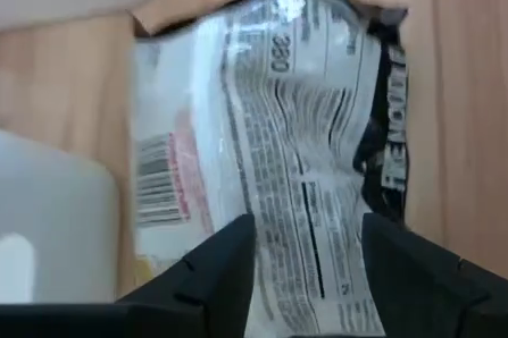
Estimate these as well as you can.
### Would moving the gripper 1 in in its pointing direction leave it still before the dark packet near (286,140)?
Nope.

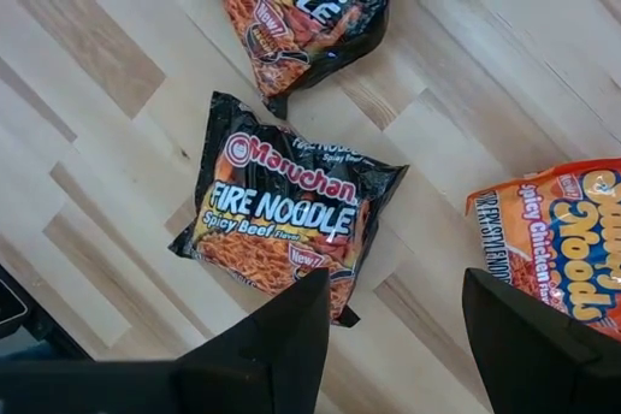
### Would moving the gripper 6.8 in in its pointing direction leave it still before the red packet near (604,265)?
Nope.

